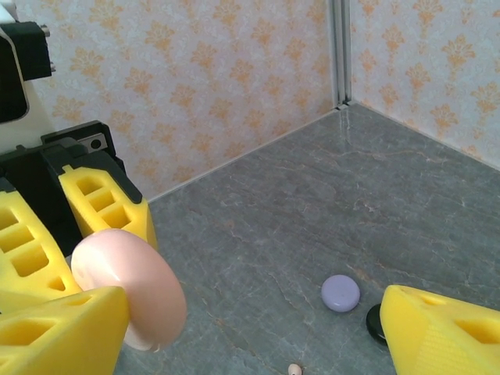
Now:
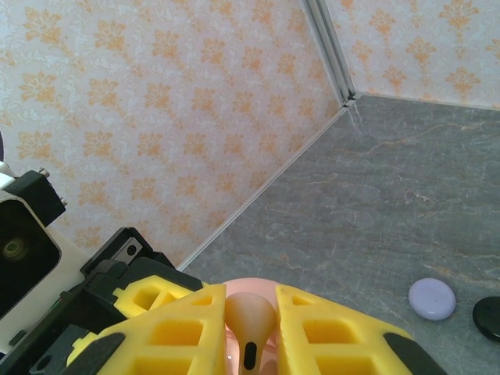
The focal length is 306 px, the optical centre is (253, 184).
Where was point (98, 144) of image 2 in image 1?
[87, 64]
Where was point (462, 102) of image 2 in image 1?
[437, 137]
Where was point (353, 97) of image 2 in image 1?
[347, 102]
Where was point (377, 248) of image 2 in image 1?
[313, 239]
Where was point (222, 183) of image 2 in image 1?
[198, 142]
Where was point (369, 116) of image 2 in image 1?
[354, 123]
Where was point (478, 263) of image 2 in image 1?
[391, 275]
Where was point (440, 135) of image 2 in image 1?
[406, 159]
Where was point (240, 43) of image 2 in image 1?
[255, 12]
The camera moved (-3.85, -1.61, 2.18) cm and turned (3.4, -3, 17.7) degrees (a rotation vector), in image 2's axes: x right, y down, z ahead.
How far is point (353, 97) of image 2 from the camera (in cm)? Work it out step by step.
Same point in image 1: (347, 102)
Lens distortion: small
Without the rotation = (347, 102) rotated by (-3.4, 3, -17.7) degrees = (336, 93)
Shift in x = 336 - 353 = -17 px
Pixels from centre = 336 - 253 = 83 px
Depth = (focal length * move right - pixels from centre * move ahead) / shift = (306 * (-3.85) - 83 * 2.18) / (-17) = (-1178.1 - 180.94) / (-17) = -1359.04 / (-17) = 79.9 cm
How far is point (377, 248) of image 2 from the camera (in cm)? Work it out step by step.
Same point in image 1: (313, 239)
Lens distortion: small
Without the rotation = (313, 239) rotated by (-3.4, 3, -17.7) degrees = (347, 235)
Shift in x = 347 - 377 = -30 px
Pixels from centre = 347 - 253 = 94 px
Depth = (focal length * move right - pixels from centre * move ahead) / shift = (306 * (-3.85) - 94 * 2.18) / (-30) = (-1178.1 - 204.92) / (-30) = -1383.02 / (-30) = 46.1 cm
